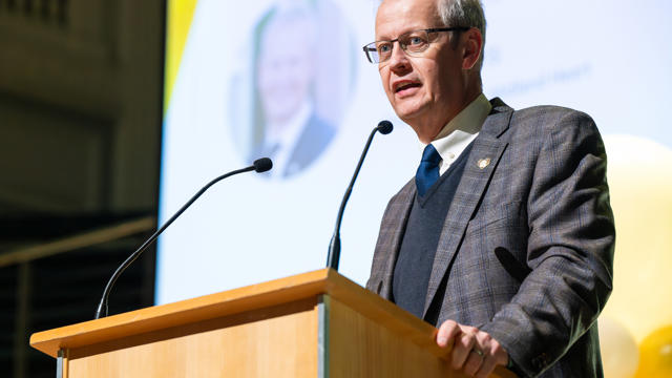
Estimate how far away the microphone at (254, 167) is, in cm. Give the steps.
Edge pixels: (94, 314), (269, 157)
Physical size across the line of sight: about 39.2 cm
Size in the image = sqrt((269 - 94)^2 + (314 - 157)^2) = 235 px
Focal length: about 3470 px
Distance = focal length * physical size / size in the image = 3470 * 39.2 / 235 = 578.8 cm
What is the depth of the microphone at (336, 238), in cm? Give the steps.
Edge pixels: (385, 119), (327, 267)
Physical size across the line of sight: about 25.8 cm
Size in the image = sqrt((385 - 327)^2 + (267 - 119)^2) = 159 px
Distance = focal length * physical size / size in the image = 3470 * 25.8 / 159 = 563.1 cm
